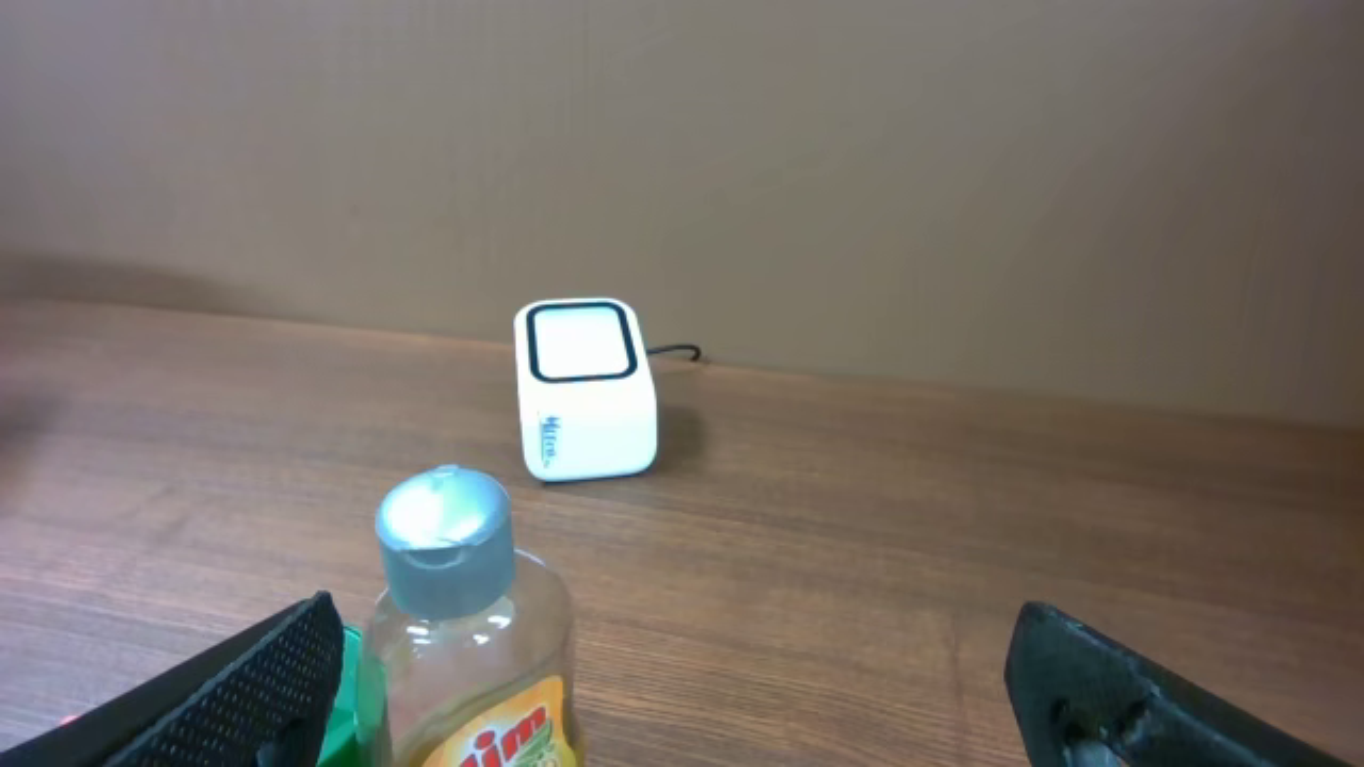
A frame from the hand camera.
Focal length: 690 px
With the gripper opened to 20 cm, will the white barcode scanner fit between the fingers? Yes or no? yes
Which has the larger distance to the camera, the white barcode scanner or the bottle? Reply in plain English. Probably the white barcode scanner.
